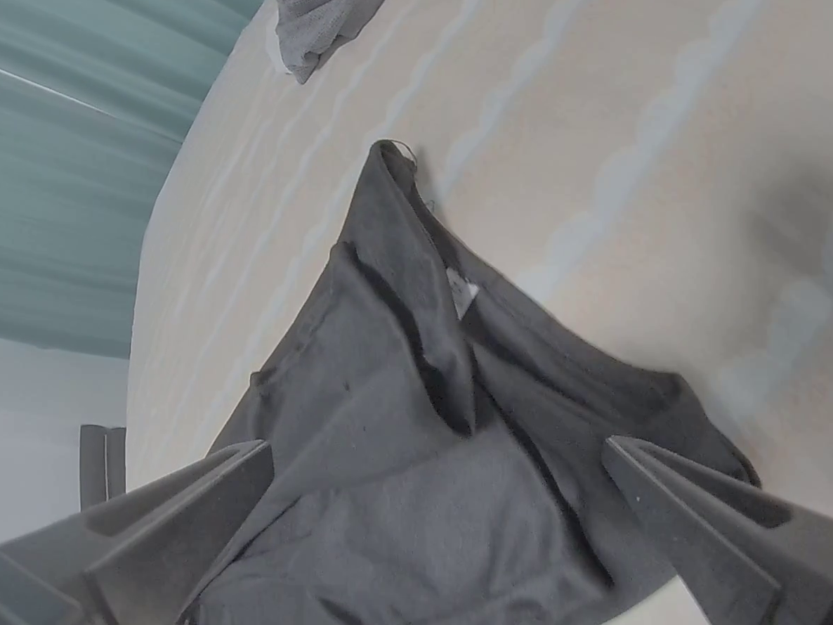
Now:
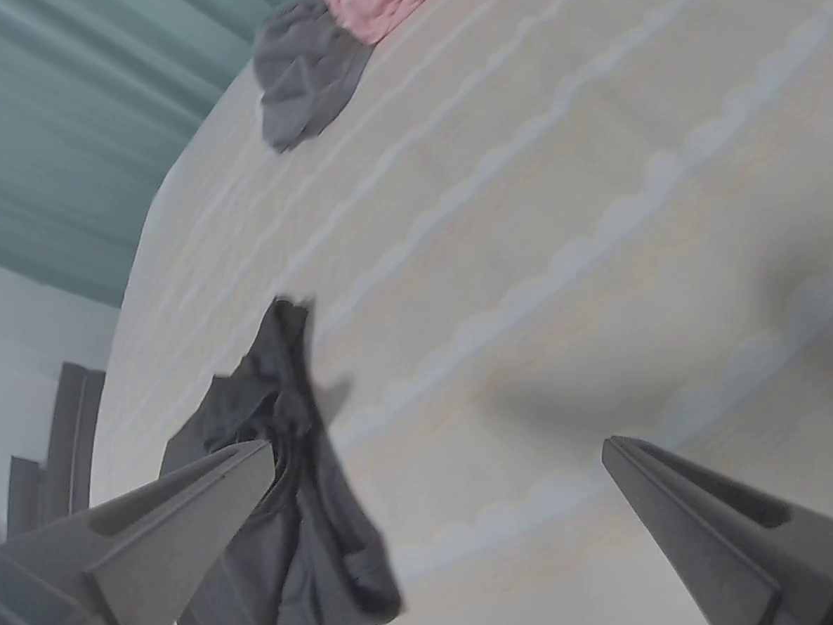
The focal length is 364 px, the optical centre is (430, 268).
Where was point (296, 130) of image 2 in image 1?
[328, 37]
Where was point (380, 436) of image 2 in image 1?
[616, 233]
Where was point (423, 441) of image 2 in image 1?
[696, 197]
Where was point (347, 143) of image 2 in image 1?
[405, 16]
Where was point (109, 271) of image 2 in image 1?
[114, 322]
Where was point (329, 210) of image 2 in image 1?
[406, 70]
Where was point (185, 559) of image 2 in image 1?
on the gripper
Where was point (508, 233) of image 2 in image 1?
out of view
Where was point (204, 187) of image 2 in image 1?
[210, 172]
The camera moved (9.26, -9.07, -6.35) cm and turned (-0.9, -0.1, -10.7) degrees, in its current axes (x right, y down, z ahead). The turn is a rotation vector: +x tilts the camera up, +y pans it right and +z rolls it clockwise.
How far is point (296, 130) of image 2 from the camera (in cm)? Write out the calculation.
In image 1: (328, 37)
Lens distortion: too large to triangulate
Depth by eye ~ 36.0 cm
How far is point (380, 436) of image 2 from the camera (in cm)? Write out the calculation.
In image 1: (616, 233)
Lens distortion: too large to triangulate
Depth by eye ~ 18.1 cm
